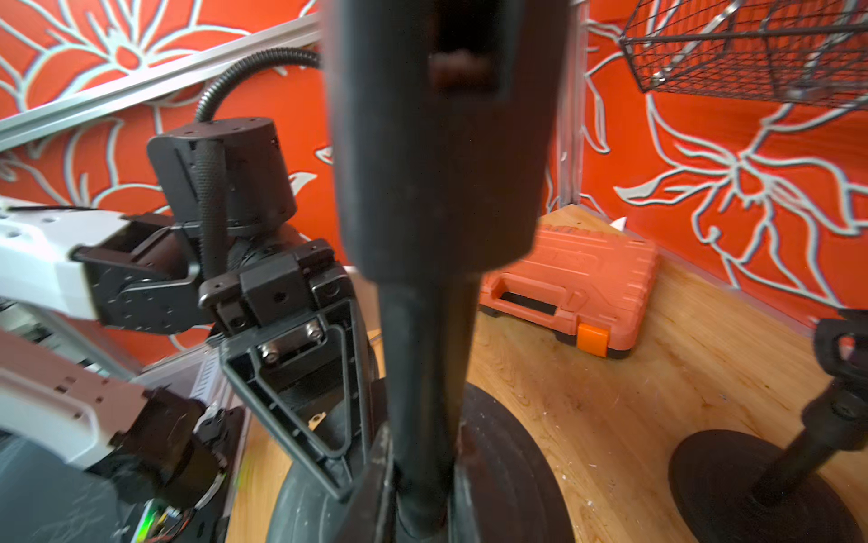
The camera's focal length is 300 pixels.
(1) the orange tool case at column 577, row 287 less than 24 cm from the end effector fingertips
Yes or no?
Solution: No.
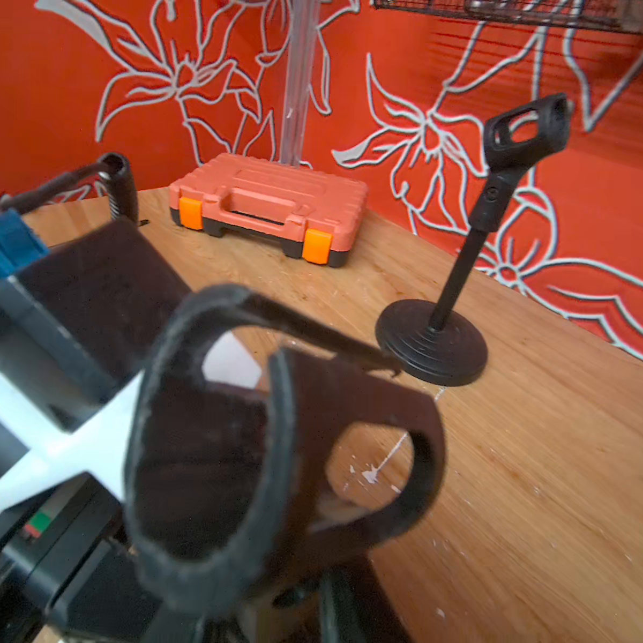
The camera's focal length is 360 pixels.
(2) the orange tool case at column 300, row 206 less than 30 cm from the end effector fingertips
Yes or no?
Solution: No.
